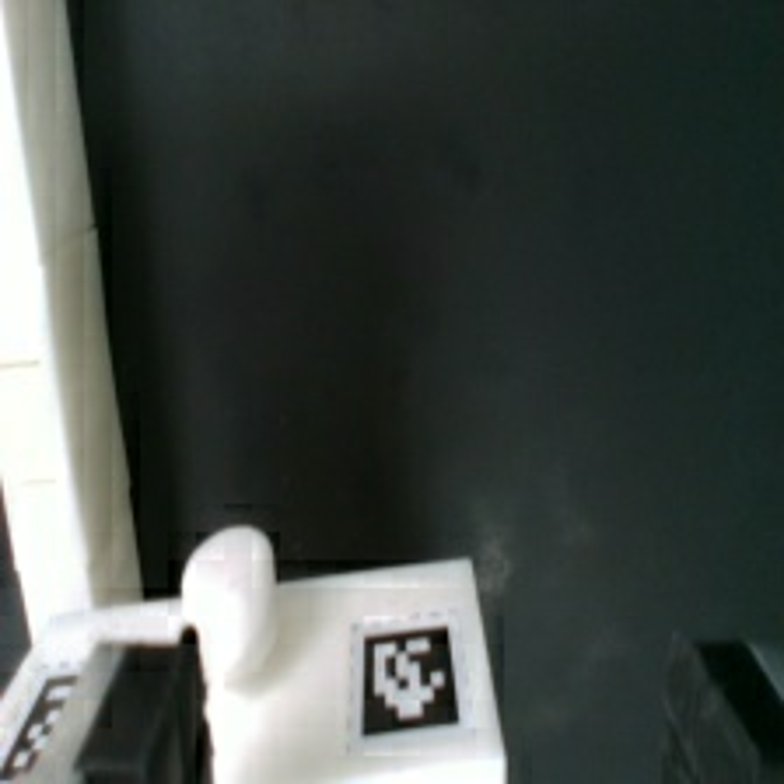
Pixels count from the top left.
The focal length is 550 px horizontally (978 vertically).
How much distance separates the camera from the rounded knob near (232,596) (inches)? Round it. About 4 inches.
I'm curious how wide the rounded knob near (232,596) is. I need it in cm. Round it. About 2 centimeters.
